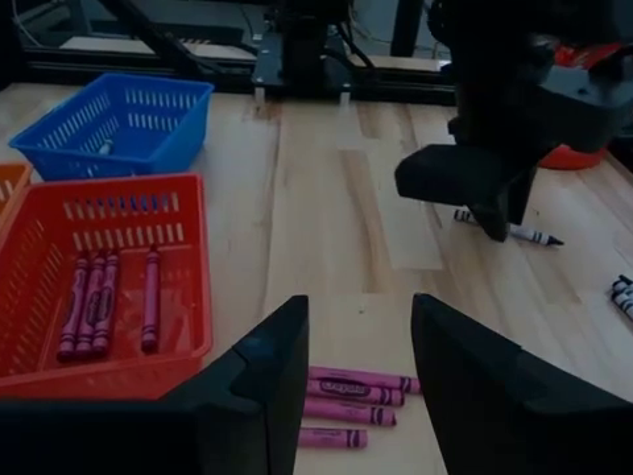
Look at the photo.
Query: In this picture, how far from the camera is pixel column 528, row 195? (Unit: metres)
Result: 0.347m
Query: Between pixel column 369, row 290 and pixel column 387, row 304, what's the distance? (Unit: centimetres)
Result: 1.6cm
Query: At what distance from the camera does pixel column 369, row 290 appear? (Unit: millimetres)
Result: 305mm
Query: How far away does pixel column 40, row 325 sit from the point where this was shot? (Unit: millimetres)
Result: 251mm
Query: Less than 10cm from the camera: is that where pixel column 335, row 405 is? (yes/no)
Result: no
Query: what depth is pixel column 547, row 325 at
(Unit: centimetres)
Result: 29.1cm
